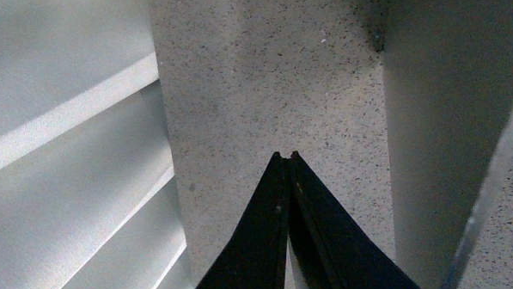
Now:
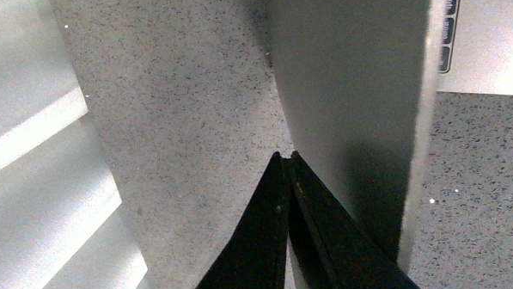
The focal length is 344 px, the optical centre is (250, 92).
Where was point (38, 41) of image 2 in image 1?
[124, 1]
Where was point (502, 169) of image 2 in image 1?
out of view
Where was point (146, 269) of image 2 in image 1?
[185, 246]
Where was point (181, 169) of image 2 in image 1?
[249, 149]
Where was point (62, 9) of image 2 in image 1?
out of view
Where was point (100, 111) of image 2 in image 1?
[173, 80]
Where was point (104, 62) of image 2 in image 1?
[188, 29]
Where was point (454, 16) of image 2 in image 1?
out of view
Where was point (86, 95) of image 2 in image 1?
[160, 62]
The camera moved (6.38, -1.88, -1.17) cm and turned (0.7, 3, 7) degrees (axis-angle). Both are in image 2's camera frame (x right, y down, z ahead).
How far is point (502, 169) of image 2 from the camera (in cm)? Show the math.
Match in image 1: out of view, so can't triangulate
Estimated depth ≈ 24.5 cm
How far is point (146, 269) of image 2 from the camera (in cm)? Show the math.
Match in image 1: (185, 246)
Lens distortion: small
With the camera's turn undone = (185, 246) rotated by (-0.7, -3, -7) degrees = (186, 261)
Parallax in x = 186 - 146 = 40 px
Pixels from centre = 186 - 250 = -64 px
Depth = (focal length · move right - pixels from centre · move ahead) / parallax = (344 · 6.38 - (-64) · (-1.17)) / 40 = (2194.72 - 74.88) / 40 = 2119.84 / 40 = 53.0 cm
